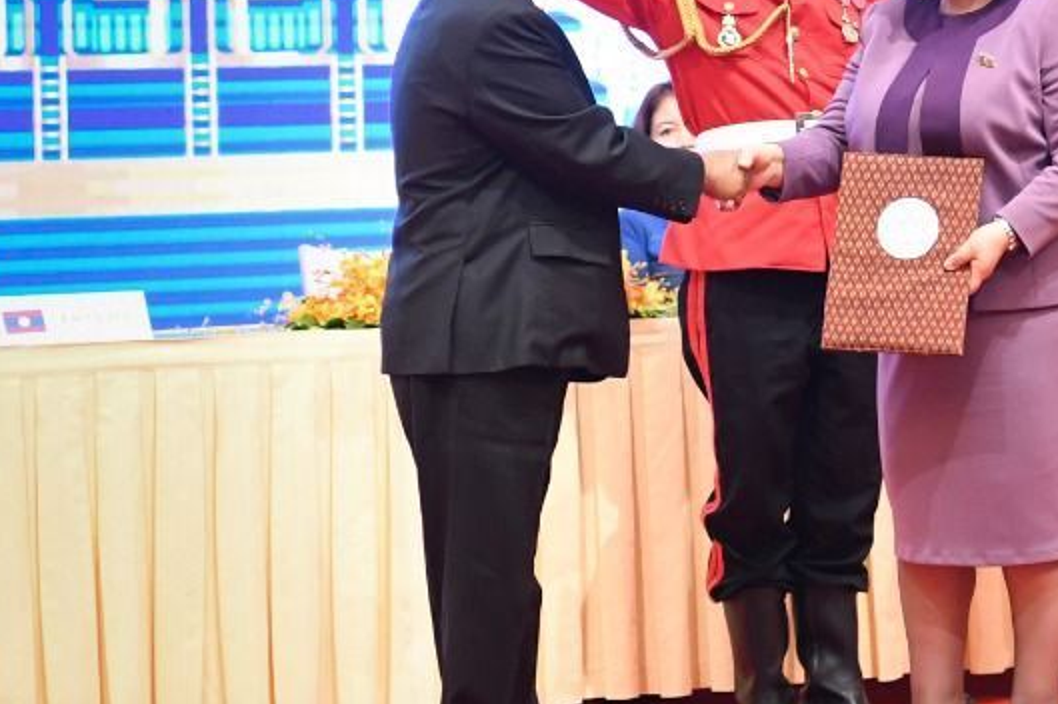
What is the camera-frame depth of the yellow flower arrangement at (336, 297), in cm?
468.4
